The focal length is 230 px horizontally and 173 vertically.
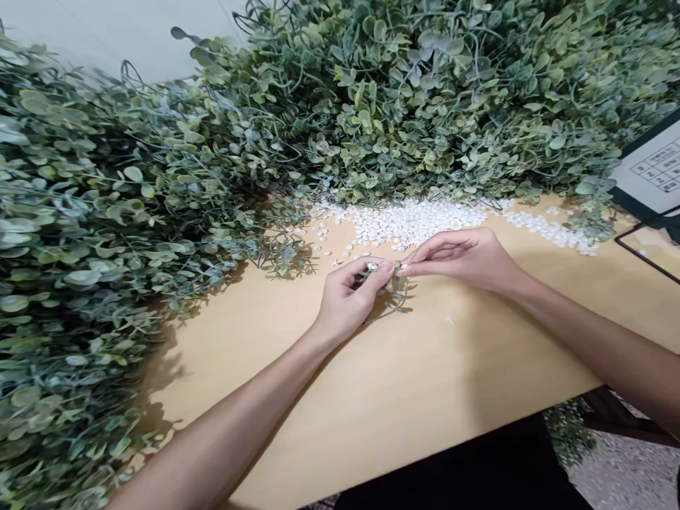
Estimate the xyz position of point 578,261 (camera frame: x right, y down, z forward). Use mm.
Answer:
(316, 11, 241)

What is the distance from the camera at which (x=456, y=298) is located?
0.845 feet

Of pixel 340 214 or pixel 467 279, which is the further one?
pixel 340 214

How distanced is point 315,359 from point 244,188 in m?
0.34

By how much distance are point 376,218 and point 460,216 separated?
0.13 meters

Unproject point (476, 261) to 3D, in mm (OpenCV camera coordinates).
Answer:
(132, 8, 201)

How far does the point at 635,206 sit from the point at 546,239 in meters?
0.13

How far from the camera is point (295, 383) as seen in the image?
0.772 ft

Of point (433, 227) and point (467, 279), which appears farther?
point (433, 227)

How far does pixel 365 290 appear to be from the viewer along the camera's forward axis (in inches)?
8.92

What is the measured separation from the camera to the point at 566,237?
25.2 cm

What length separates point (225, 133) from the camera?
12.12 inches

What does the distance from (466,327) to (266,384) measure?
0.21 metres

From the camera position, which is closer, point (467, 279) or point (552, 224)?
point (467, 279)

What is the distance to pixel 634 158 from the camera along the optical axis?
203mm

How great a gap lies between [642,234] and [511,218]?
17.9 centimetres

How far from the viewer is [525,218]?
0.924 ft

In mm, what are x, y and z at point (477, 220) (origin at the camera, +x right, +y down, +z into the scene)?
(199, -69, 299)

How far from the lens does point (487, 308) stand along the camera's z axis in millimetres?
243

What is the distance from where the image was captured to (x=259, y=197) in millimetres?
414

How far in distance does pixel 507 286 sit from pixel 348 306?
0.515ft
